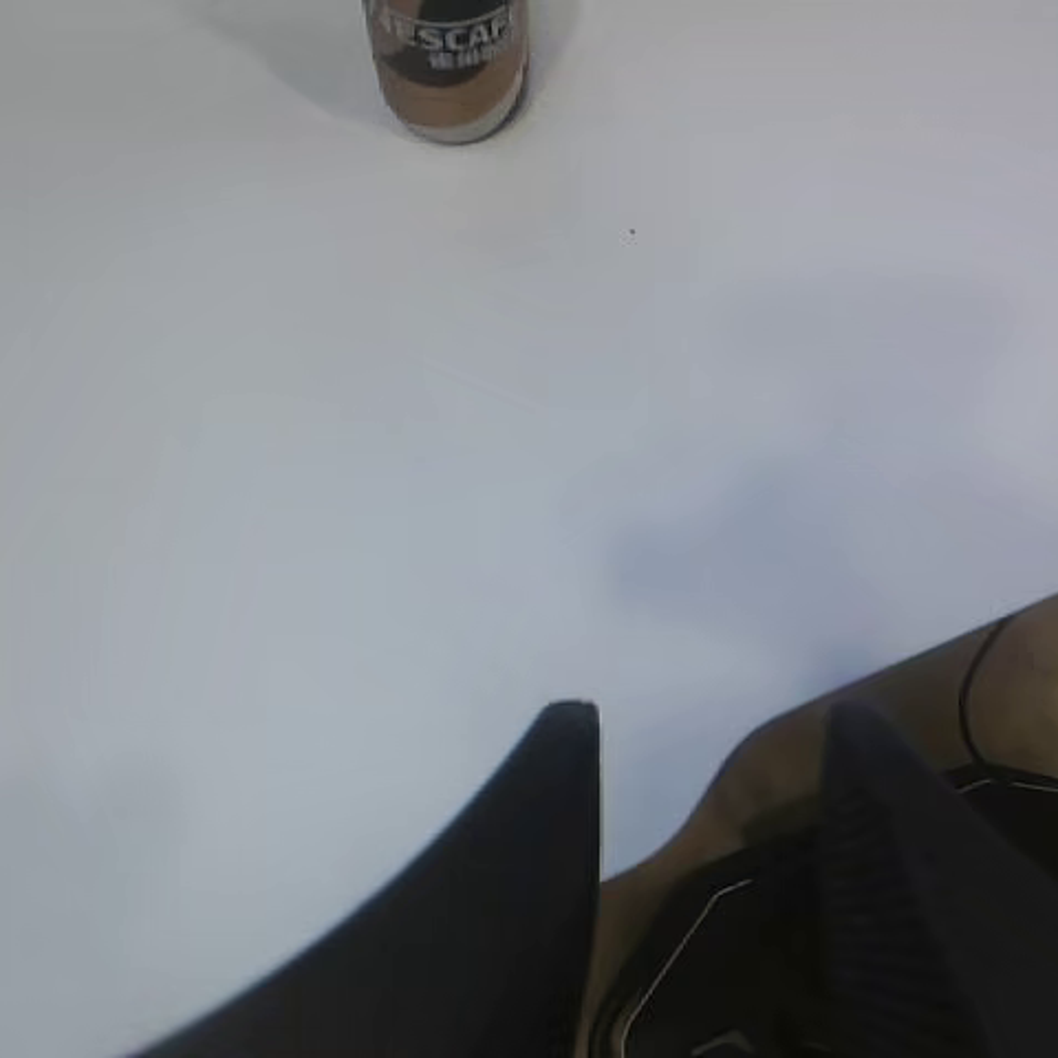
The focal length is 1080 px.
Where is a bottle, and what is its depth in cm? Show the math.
Location: (452, 56)
Opposite edges: (378, 71), (525, 71)
Apparent size = 525 − 378 = 147 px
True size ≈ 5.3 cm
Depth = focal length × true size / apparent size = 1080 × 5.3 / 147 = 38.9 cm
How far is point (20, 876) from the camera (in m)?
0.328
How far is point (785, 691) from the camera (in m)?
0.374
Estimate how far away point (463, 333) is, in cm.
40.2
